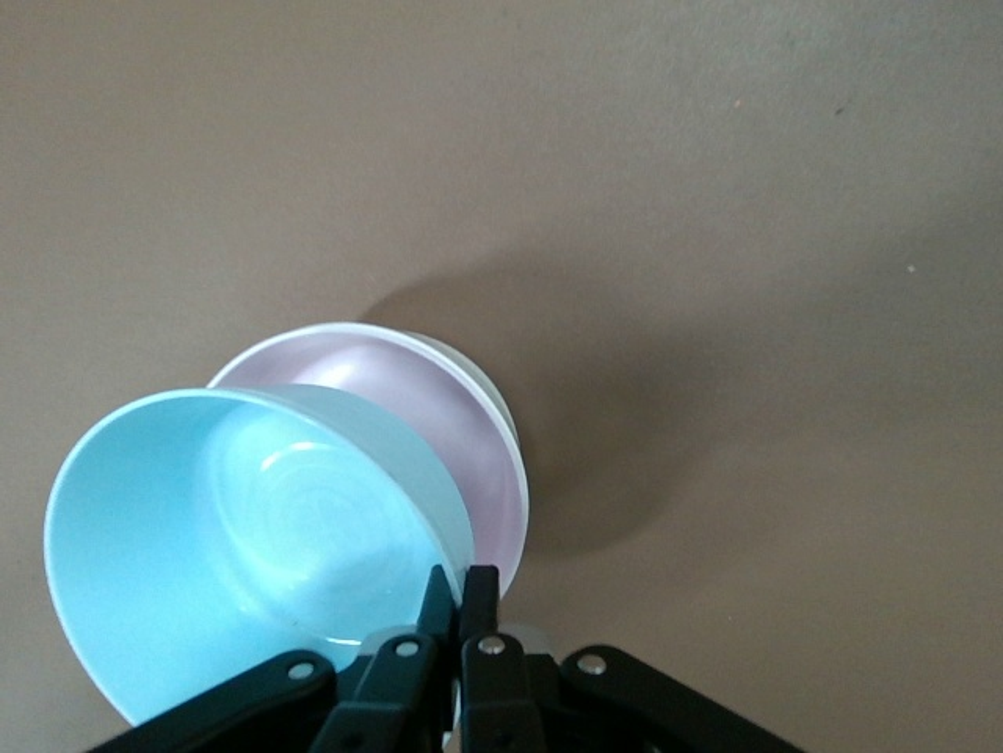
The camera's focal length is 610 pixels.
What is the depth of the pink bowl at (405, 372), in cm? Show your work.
Real size: about 11.2 cm
Edges: (284, 334), (526, 504)
Apparent size = sqrt((526 - 284)^2 + (504 - 334)^2) = 296 px
Depth = focal length * real size / apparent size = 610 * 11.2 / 296 = 23.1 cm
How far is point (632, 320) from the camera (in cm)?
21.9
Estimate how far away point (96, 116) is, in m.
0.240
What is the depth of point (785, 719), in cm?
23.9
